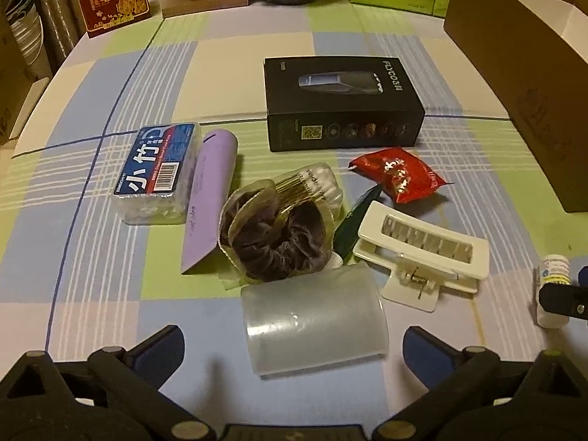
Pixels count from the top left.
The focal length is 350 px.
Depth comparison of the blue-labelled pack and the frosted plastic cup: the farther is the blue-labelled pack.
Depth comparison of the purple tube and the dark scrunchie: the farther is the purple tube.
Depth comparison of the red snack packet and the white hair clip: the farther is the red snack packet.
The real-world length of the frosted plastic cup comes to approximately 7.2 cm.
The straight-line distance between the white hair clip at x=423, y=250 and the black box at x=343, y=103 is 13.1 cm.
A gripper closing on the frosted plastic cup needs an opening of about 5.1 cm.
